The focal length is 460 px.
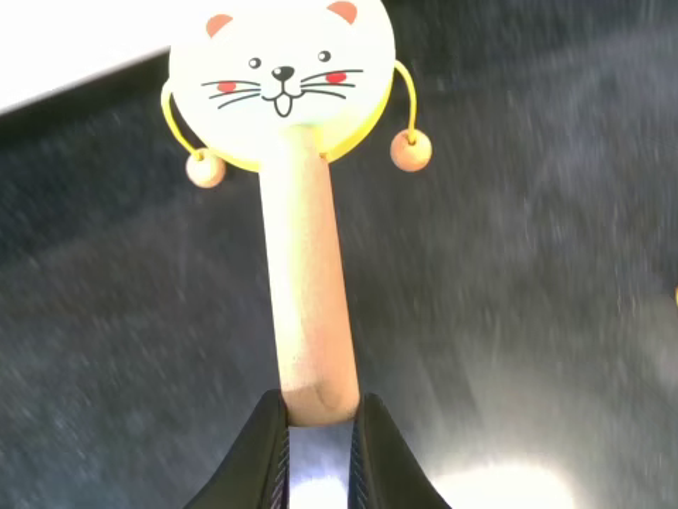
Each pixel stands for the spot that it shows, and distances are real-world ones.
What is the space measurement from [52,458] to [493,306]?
250 millimetres

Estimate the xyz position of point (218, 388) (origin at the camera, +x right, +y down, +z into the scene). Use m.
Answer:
(-0.065, 0.072, 0.245)

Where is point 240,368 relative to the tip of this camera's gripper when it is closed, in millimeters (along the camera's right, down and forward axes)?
(-49, 30, 148)

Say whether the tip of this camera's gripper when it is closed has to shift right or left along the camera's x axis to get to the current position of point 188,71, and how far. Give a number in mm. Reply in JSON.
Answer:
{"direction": "left", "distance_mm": 25}

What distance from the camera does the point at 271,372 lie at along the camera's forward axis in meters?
0.245

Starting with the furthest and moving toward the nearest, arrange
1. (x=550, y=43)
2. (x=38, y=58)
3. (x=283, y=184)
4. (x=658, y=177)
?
(x=550, y=43) → (x=658, y=177) → (x=38, y=58) → (x=283, y=184)

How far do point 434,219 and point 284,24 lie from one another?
0.610ft

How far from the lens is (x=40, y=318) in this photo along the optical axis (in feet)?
0.860

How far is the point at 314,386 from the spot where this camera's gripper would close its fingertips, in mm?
21

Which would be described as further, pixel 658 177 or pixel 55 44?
pixel 658 177

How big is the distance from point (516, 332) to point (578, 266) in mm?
49

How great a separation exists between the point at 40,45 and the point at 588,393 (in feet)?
0.998

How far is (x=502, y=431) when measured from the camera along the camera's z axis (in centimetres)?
23.0

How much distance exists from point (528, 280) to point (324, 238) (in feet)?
0.638

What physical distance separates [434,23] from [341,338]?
10.67 inches

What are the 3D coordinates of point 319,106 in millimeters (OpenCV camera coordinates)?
(-4, -27, 86)

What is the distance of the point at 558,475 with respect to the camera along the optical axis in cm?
22.4

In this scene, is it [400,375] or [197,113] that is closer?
[197,113]

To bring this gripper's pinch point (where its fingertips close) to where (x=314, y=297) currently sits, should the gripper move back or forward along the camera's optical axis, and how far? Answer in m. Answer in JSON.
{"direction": "back", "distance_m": 0.017}

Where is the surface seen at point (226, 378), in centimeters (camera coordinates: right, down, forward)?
(-6.0, 6.7, 24.6)

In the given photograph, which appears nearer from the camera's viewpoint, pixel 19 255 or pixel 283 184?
pixel 283 184

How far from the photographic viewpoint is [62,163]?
28.7cm

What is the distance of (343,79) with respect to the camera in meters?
0.087

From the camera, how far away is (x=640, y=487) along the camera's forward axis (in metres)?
0.220

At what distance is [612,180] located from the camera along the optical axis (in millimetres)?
259

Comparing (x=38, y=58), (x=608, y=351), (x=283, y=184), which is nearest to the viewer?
(x=283, y=184)

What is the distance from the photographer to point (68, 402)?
9.79 inches
